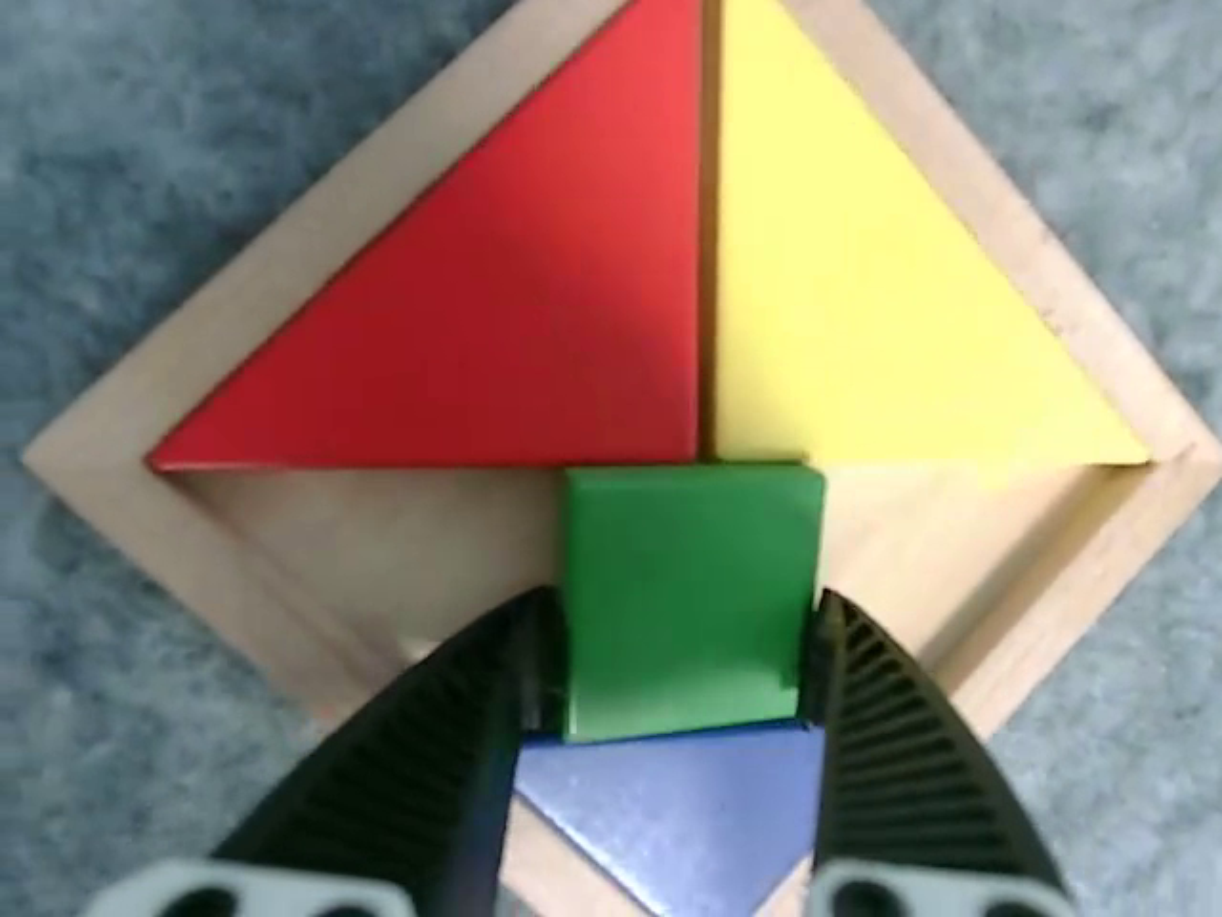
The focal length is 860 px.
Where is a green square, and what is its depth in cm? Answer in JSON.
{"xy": [692, 598], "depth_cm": 11.1}
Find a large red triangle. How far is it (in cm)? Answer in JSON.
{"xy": [518, 325], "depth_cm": 11.1}
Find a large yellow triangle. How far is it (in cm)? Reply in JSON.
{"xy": [860, 308], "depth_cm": 12.2}
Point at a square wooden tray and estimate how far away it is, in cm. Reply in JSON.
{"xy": [174, 518], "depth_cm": 10.9}
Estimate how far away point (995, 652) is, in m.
0.131
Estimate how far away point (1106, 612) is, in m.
0.141
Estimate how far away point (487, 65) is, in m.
0.110
